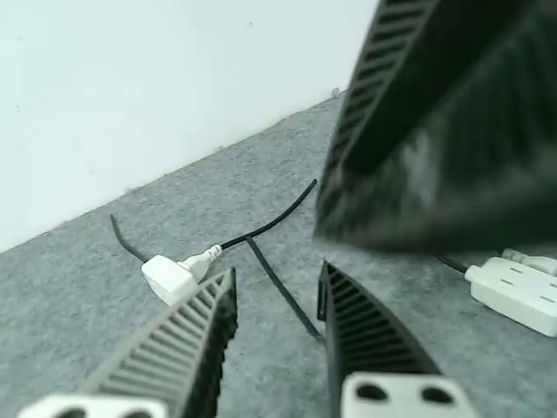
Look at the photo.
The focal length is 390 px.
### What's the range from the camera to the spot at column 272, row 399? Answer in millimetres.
226

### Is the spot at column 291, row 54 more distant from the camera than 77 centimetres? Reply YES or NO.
NO

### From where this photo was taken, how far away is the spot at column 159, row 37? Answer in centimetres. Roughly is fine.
42

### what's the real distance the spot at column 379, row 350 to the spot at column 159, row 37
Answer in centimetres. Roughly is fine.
42

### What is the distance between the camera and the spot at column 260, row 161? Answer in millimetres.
456

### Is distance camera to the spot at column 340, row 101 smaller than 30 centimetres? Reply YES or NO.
NO

